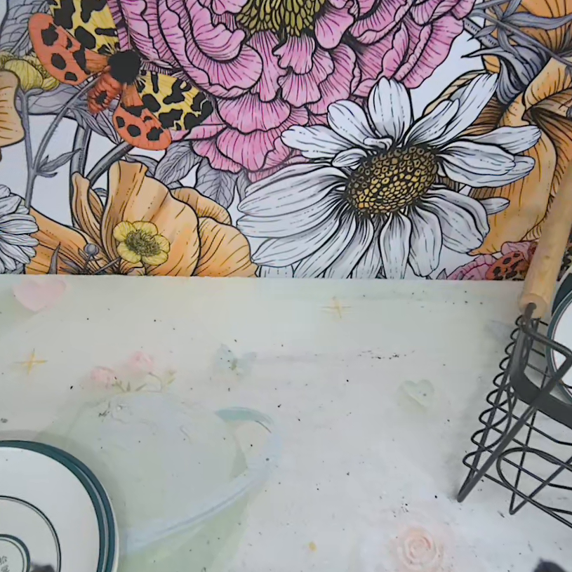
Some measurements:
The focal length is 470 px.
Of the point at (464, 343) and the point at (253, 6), the point at (464, 343) is lower.
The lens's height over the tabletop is 38 cm.
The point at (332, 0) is 28 cm above the tabletop.
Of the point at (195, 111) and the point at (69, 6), the point at (195, 111) is lower.
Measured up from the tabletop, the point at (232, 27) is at 25 cm.
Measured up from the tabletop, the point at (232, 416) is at 0 cm.
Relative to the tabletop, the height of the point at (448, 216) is 8 cm.
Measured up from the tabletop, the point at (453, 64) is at 24 cm.
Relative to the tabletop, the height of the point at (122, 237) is 5 cm.
